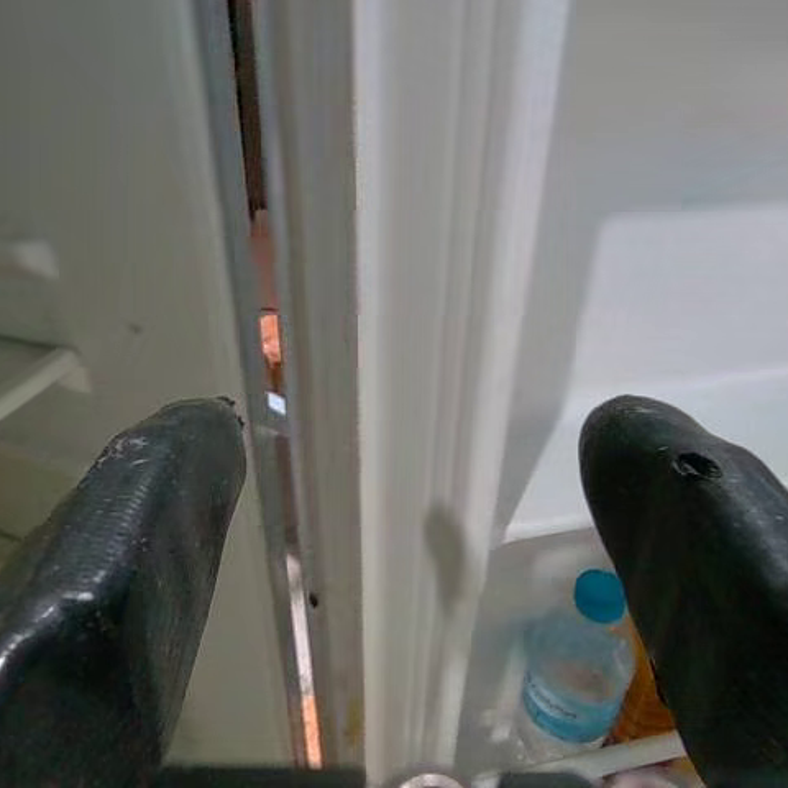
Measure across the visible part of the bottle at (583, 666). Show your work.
True size ≈ 6.2 cm
Edge pixels: (528, 661), (632, 671)
Apparent size = √((632 − 528)² + (671 − 661)²) = 104 px
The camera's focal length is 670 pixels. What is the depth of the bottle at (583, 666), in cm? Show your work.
Distance from the camera = focal length × true size ÷ apparent size = 670 × 6.2 ÷ 104 = 39.9 cm
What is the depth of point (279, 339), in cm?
28.0
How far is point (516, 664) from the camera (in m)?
0.438
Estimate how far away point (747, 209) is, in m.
0.285
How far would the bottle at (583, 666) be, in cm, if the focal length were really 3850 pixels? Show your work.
Distance from the camera = focal length × true size ÷ apparent size = 3850 × 6.2 ÷ 104 = 229.5 cm
